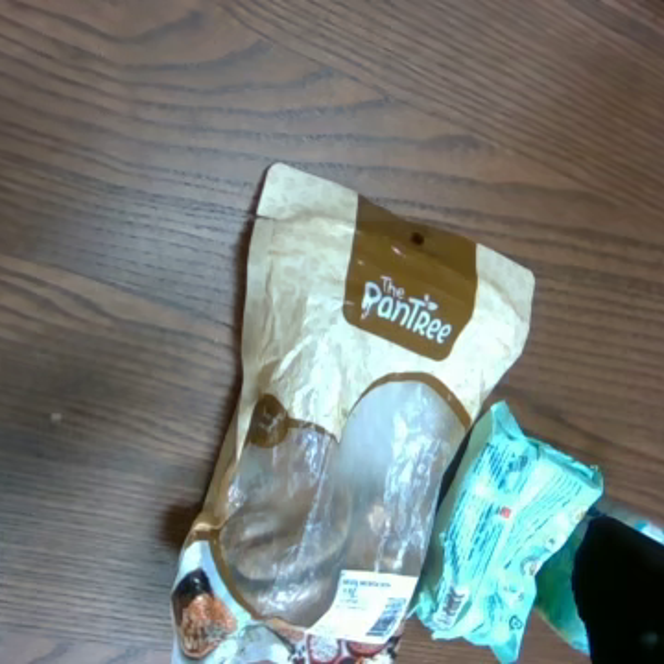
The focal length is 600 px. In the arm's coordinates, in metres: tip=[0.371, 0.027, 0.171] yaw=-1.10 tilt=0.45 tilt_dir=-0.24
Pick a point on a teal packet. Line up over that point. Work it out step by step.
Teal packet: at (524, 491)
Where the gripper would land: (150, 361)
Offset right in the image ≈ 0.178 m
Offset up in the image ≈ -0.067 m
Image right, in the arm's axes = (cos(yaw), sin(yaw)) = (cos(-1.10), sin(-1.10)) = (0.454, -0.891)
Image up, in the arm's axes = (-sin(yaw), cos(yaw)) = (0.891, 0.454)
Move = offset right × image right + offset up × image up = 0.178 × (0.454, -0.891) + (-0.067) × (0.891, 0.454) = (0.021, -0.189) m
Target = tip + move = (0.371, 0.027) + (0.021, -0.189) = (0.392, -0.162) m
Length of the move = √(0.021² + (-0.189)²) = 0.190 m
Lined up already (within 0.02 m)? 0.190 ≥ 0.02, so no
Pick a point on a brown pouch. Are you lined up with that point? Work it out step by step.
Brown pouch: at (386, 303)
Where the gripper would land: (150, 361)
Offset right in the image ≈ 0.099 m
Offset up in the image ≈ 0.027 m
Image right, in the arm's axes = (cos(yaw), sin(yaw)) = (cos(-1.10), sin(-1.10)) = (0.454, -0.891)
Image up, in the arm's axes = (-sin(yaw), cos(yaw)) = (0.891, 0.454)
Move = offset right × image right + offset up × image up = 0.099 × (0.454, -0.891) + 0.027 × (0.891, 0.454) = (0.069, -0.076) m
Target = tip + move = (0.371, 0.027) + (0.069, -0.076) = (0.440, -0.049) m
Length of the move = √(0.069² + (-0.076)²) = 0.103 m
Lined up (within 0.02 m)? 0.103 ≥ 0.02, so no
